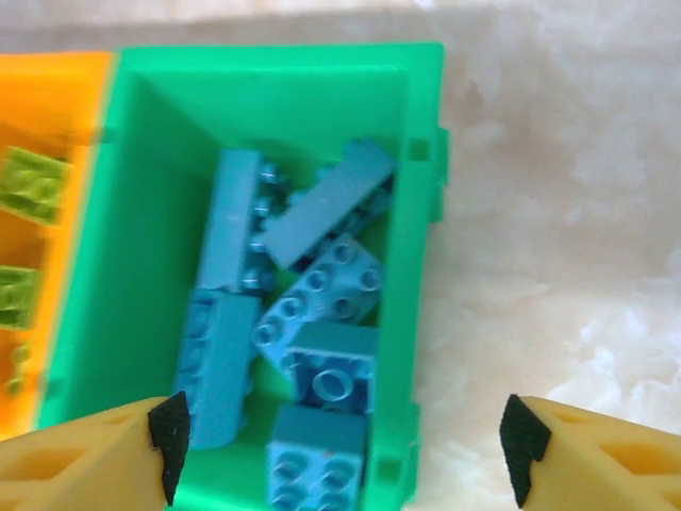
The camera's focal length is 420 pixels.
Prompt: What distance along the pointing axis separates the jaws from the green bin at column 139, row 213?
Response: about 83 mm

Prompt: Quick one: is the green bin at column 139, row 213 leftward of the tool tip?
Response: yes

